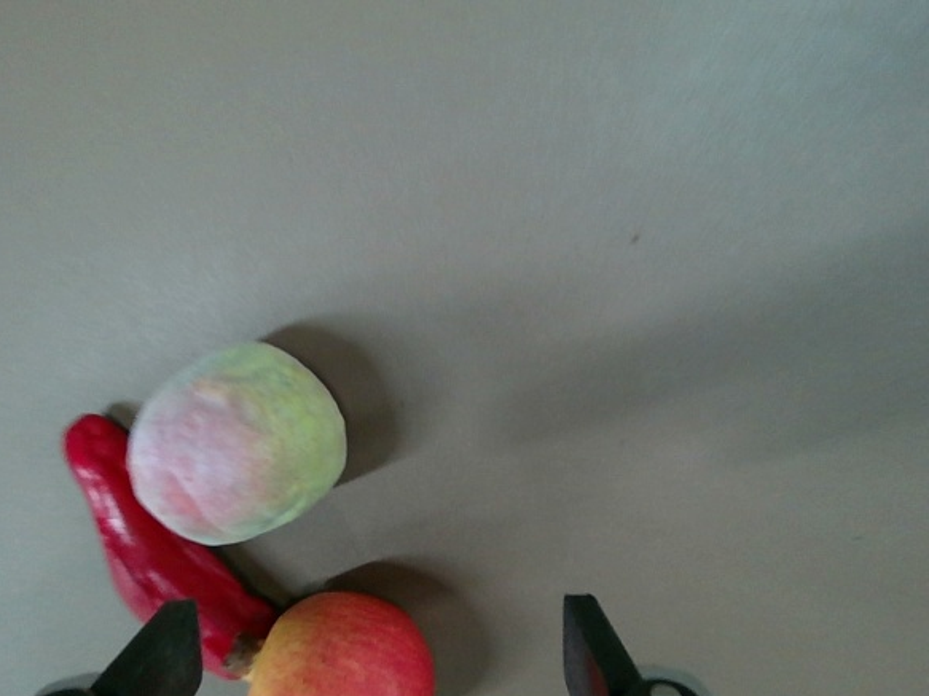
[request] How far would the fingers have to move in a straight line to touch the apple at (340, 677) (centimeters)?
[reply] 8.1 centimeters from the fingertips.
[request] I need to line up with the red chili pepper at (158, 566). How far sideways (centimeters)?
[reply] 10.2 centimeters left, approximately.
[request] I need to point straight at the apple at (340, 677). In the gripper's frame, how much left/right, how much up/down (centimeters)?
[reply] Move 1.9 centimeters left and 5.5 centimeters down.
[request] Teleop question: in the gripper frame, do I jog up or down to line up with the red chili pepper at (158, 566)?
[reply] Shift down.
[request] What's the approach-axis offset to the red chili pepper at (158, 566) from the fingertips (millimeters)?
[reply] I'd say 98 millimeters.
